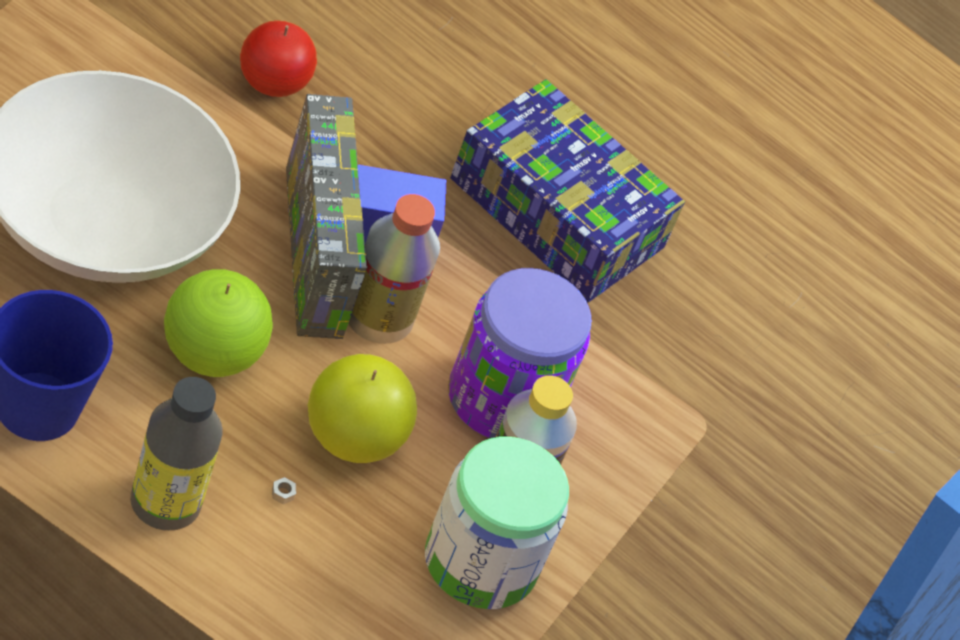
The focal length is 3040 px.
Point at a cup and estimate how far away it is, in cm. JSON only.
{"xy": [49, 361], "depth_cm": 224.0}
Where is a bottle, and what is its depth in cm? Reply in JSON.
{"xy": [177, 457], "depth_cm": 212.4}
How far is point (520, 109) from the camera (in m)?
2.443
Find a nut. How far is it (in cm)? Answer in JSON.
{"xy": [284, 485], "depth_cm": 223.9}
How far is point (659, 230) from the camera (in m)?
2.427
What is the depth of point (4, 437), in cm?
221.2
